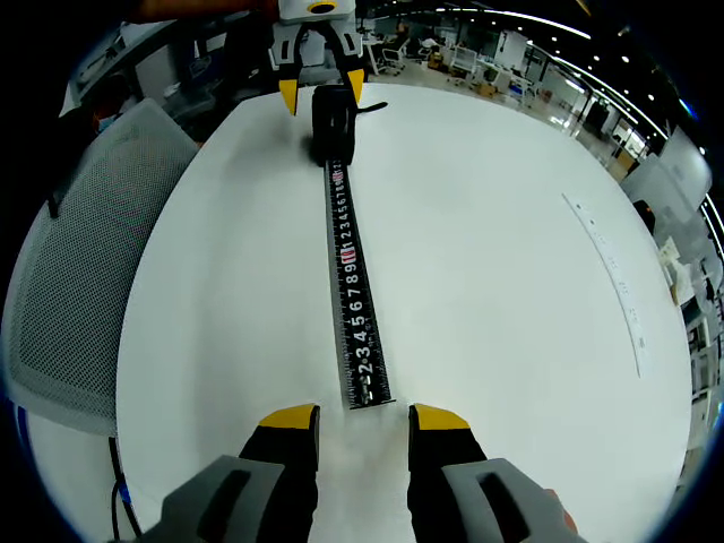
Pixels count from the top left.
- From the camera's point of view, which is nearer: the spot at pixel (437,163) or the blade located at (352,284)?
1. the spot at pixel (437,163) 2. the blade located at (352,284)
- 2. the blade located at (352,284)
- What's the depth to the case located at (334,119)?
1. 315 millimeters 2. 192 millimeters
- 2. 192 millimeters
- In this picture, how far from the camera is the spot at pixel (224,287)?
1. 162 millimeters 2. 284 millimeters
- 1. 162 millimeters
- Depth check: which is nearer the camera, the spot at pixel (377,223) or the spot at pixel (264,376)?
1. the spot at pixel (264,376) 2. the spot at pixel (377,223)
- 1. the spot at pixel (264,376)
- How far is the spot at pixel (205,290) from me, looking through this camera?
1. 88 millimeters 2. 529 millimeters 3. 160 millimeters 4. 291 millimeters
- 3. 160 millimeters
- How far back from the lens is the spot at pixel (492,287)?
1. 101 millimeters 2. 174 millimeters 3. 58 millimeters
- 2. 174 millimeters
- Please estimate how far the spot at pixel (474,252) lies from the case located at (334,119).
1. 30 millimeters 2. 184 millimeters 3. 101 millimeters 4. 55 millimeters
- 2. 184 millimeters
